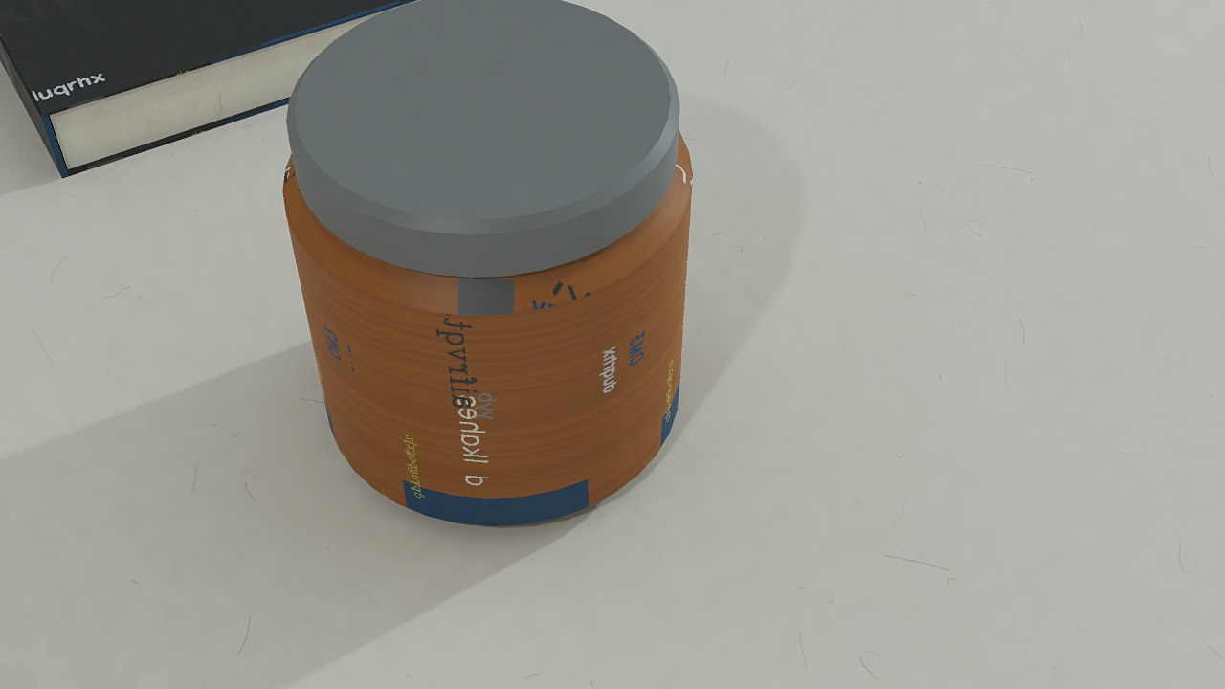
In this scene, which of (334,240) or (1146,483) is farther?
(1146,483)

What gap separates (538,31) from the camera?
313mm

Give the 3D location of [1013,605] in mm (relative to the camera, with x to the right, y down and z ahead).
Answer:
(90, 59, 325)

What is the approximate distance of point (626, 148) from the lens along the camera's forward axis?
286 mm

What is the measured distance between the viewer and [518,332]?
28.6cm

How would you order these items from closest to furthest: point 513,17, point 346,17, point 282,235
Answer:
point 513,17, point 282,235, point 346,17

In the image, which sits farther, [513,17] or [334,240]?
[513,17]

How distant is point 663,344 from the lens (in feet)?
1.049

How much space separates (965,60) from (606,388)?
221 mm

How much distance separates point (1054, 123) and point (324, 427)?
242 millimetres

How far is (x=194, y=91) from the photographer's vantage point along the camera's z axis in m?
0.431

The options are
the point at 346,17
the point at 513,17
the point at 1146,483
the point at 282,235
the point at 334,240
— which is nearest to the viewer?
the point at 334,240

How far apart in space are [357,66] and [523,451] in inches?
3.50

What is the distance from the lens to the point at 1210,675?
31.3cm

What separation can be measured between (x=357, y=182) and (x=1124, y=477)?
0.651 ft

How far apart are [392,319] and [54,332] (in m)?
0.140

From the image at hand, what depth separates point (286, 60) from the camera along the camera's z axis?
1.449ft

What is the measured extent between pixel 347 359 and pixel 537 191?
0.061 metres

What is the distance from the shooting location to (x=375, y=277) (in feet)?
0.935

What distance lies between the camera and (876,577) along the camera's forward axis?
330 millimetres

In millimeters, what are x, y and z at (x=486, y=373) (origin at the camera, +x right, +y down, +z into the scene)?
(-26, 6, 294)

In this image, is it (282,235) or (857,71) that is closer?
(282,235)

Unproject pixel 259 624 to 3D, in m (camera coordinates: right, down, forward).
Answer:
(-0.078, 0.062, 0.320)
